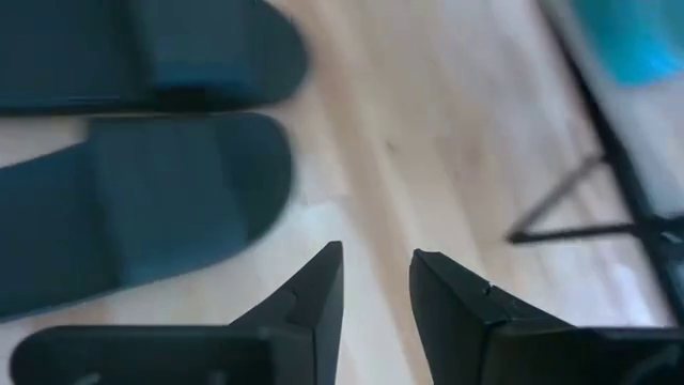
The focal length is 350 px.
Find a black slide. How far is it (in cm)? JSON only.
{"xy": [134, 208], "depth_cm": 17.9}
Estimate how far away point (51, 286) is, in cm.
18.7
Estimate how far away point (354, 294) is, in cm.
28.2
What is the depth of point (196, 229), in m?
0.195
